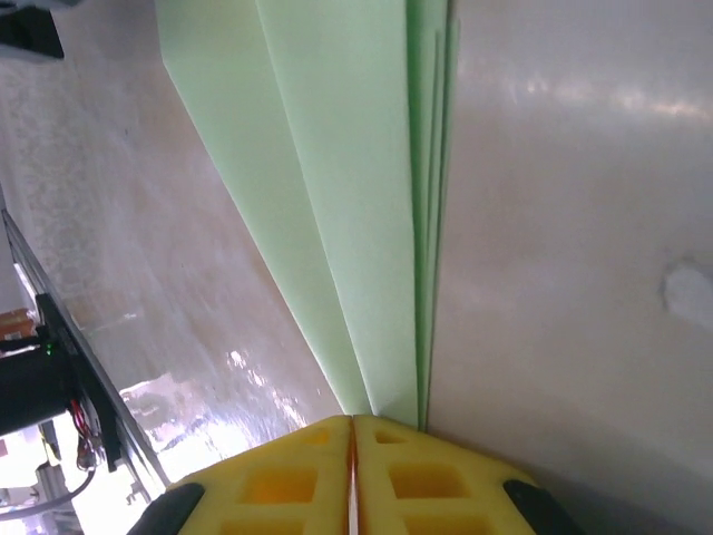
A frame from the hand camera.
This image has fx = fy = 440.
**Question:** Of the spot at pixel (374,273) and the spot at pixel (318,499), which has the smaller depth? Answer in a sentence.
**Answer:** For the spot at pixel (374,273) versus the spot at pixel (318,499), closer to the camera is the spot at pixel (318,499).

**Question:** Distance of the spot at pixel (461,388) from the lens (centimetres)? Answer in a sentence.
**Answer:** The spot at pixel (461,388) is at a depth of 7.4 centimetres.

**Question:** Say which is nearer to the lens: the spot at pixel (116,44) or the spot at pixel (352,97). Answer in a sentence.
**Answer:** The nearer to the camera, of the spot at pixel (116,44) and the spot at pixel (352,97), is the spot at pixel (352,97).

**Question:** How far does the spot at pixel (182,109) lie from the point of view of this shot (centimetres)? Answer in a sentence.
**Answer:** The spot at pixel (182,109) has a depth from the camera of 12.5 centimetres.

